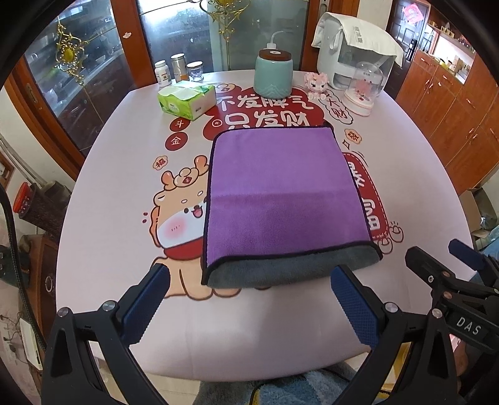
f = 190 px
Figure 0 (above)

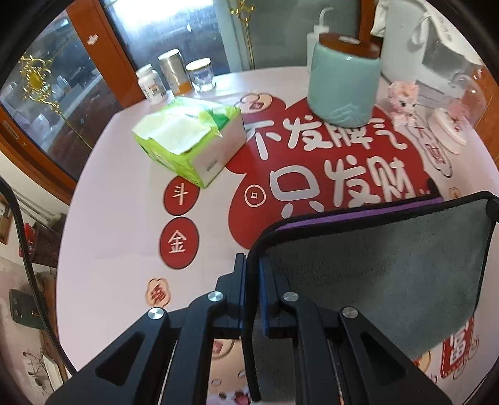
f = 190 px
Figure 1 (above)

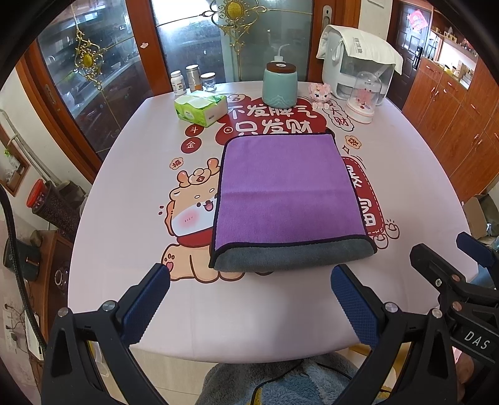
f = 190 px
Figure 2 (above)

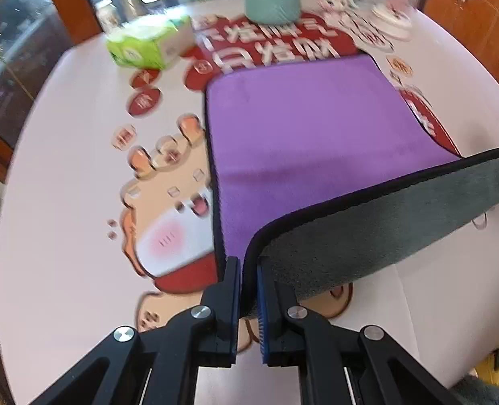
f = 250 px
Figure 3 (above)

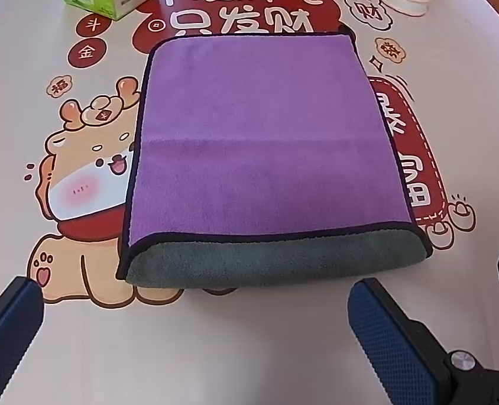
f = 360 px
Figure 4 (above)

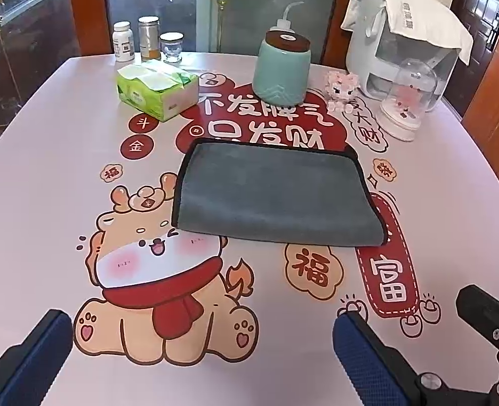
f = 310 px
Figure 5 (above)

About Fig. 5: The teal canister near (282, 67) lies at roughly 54.9 cm from the camera.
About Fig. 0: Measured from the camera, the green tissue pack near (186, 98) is 38.7 cm away.
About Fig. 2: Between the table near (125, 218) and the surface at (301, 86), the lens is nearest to the table near (125, 218).
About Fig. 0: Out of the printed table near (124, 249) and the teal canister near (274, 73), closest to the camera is the printed table.
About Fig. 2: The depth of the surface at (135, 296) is 7.3 cm.
